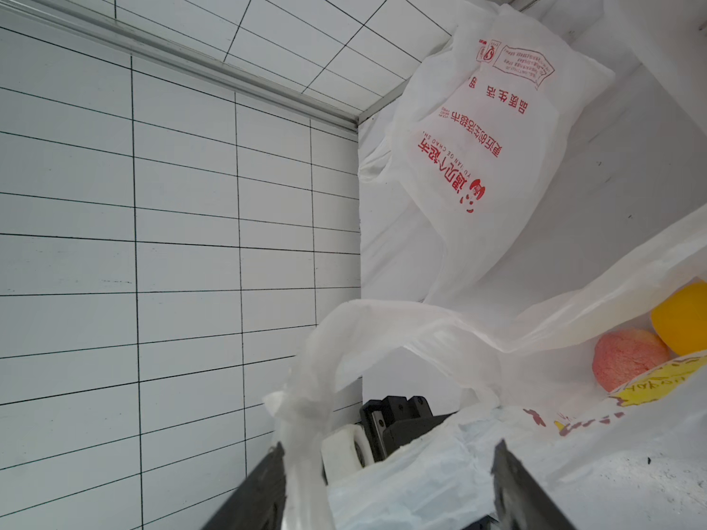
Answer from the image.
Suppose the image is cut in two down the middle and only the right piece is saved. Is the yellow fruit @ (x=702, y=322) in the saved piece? yes
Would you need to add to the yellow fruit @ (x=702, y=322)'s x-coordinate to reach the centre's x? no
